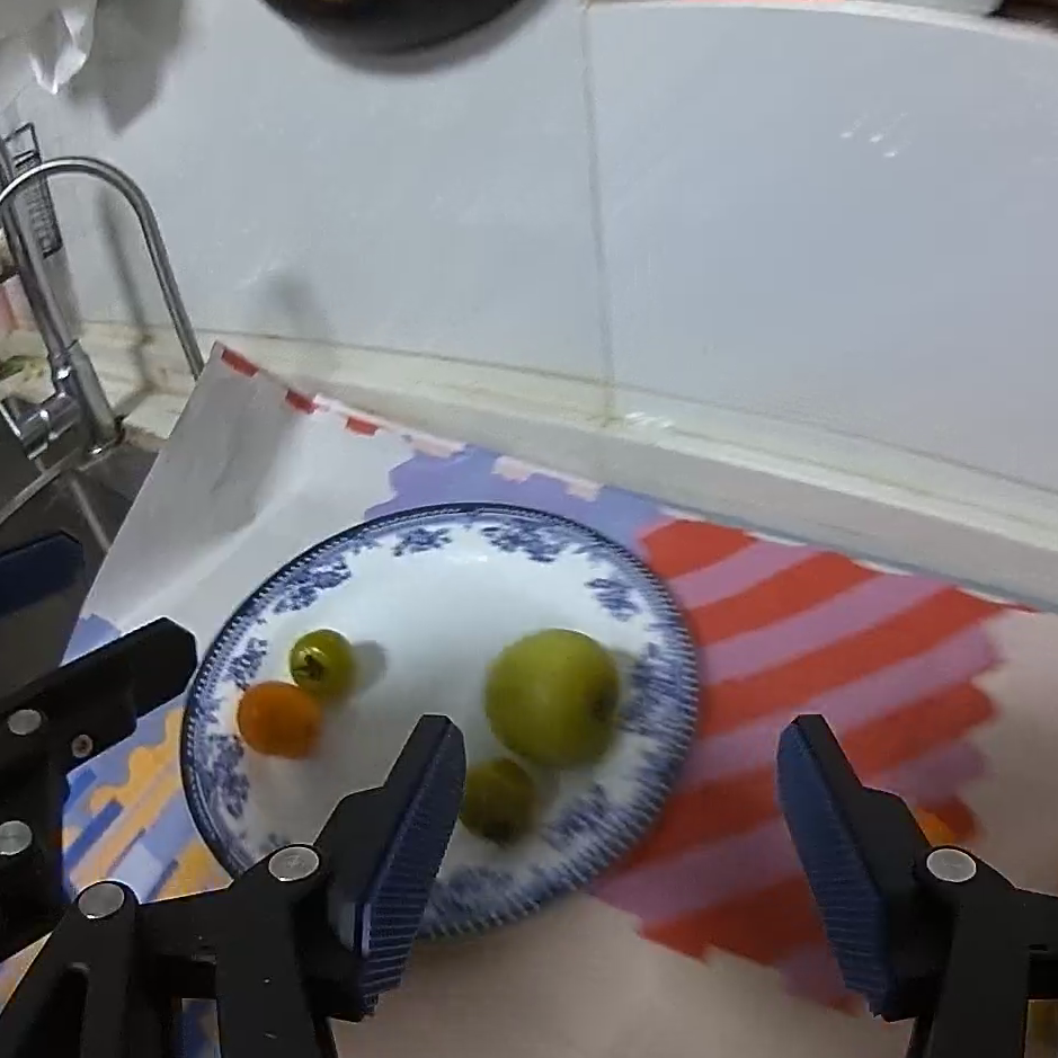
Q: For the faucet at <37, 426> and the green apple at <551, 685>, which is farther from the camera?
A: The faucet, it's more distant.
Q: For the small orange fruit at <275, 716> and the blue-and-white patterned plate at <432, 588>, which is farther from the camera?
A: The blue-and-white patterned plate, it's more distant.
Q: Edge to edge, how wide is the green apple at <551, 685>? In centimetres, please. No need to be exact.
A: It's about 5 cm across.
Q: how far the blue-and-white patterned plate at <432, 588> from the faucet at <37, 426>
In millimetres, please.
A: It's about 442 mm.
